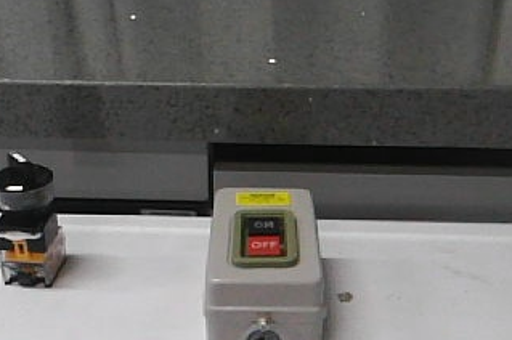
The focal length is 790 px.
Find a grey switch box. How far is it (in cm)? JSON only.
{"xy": [265, 313], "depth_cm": 38.3}
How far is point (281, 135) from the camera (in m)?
0.499
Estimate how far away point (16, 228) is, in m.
0.445
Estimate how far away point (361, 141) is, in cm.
49.6
